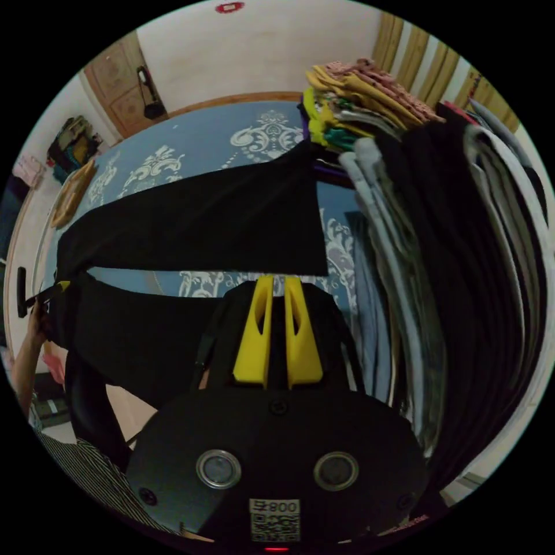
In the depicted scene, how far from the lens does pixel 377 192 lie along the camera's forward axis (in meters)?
0.13

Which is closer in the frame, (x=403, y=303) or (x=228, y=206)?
(x=403, y=303)

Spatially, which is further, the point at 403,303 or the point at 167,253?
the point at 167,253

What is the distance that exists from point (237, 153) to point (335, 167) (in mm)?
258

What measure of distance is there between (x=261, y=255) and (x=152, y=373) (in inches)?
12.26

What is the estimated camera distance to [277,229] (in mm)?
282

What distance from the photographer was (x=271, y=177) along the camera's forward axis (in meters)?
0.30

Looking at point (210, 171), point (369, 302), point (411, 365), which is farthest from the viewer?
point (210, 171)

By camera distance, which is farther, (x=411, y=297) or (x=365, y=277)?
(x=365, y=277)

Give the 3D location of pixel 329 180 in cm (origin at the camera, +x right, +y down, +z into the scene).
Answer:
(11.2, -22.9, 31.0)

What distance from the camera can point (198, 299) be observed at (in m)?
0.26

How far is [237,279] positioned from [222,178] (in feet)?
0.79

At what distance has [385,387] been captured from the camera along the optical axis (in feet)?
0.56

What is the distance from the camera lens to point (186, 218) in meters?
0.29

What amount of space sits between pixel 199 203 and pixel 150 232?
136 millimetres

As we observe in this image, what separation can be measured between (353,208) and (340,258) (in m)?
0.12

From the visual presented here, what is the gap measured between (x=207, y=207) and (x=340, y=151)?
0.28 meters

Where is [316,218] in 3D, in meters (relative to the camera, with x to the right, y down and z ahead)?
(0.071, -0.124, 0.292)

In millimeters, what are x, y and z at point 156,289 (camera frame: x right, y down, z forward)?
(-247, 13, 270)

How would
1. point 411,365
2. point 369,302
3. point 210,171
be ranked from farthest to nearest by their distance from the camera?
1. point 210,171
2. point 369,302
3. point 411,365

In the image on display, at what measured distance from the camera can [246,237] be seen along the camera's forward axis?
0.28 m

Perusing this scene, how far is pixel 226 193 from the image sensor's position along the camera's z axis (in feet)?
0.98

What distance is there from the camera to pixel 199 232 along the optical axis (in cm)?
28.2
